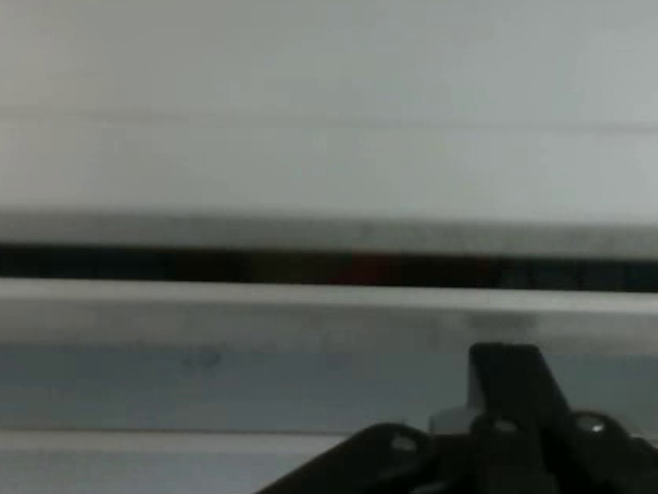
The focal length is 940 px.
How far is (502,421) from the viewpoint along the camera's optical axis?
13.8 centimetres

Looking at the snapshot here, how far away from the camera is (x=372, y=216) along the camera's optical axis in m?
0.18

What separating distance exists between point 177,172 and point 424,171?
0.05 meters

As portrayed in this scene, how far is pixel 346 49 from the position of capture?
19.4 cm

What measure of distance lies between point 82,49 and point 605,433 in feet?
0.41

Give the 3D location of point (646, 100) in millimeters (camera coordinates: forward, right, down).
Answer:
(190, 64, -30)

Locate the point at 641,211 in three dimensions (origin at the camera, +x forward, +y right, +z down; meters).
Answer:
(0.181, 0.060, -0.007)

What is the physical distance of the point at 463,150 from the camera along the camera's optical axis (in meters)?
0.19

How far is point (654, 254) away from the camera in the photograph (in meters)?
0.18

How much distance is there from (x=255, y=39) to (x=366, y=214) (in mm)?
45

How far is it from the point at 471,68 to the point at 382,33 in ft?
0.07

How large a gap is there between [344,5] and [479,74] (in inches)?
1.25

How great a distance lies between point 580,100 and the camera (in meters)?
0.19

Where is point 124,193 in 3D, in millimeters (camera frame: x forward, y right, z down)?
(186, -40, -11)

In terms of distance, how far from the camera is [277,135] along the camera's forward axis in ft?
0.61

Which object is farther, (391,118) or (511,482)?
(391,118)

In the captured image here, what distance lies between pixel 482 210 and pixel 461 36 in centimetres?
3.9

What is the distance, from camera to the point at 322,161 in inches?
7.30

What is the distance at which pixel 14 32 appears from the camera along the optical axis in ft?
0.64

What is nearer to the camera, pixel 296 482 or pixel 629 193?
pixel 296 482
